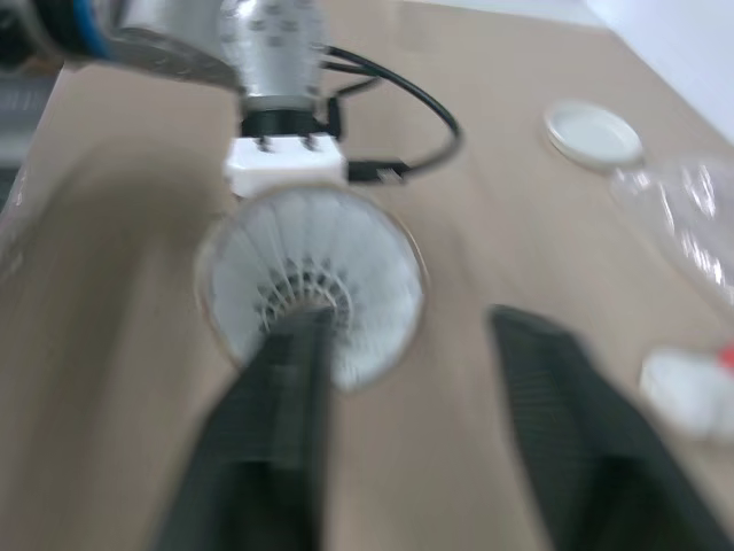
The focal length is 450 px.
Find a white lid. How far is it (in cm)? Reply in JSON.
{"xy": [587, 132], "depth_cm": 49.5}
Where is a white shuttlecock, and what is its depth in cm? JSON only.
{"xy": [335, 264], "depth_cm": 17.9}
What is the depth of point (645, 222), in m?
0.42
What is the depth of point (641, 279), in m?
0.38
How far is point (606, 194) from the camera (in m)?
0.44
